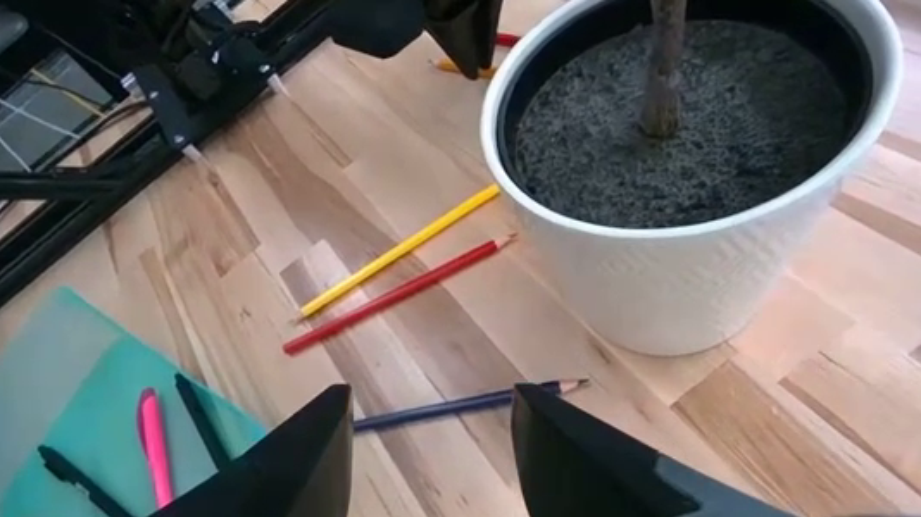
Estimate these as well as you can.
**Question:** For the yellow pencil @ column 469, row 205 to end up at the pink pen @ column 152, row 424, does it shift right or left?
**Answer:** left

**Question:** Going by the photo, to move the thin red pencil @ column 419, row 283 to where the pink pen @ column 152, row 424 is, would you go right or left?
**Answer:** left

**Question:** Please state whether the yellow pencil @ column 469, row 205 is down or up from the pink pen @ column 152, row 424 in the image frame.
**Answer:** up

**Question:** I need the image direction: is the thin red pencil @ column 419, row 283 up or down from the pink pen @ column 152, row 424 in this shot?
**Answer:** up

